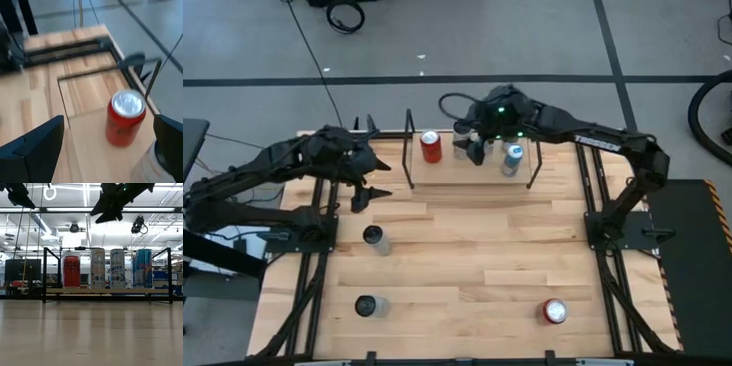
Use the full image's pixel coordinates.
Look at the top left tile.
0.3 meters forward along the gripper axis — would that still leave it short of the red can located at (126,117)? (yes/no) no
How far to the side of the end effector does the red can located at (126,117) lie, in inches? 1.5 inches right
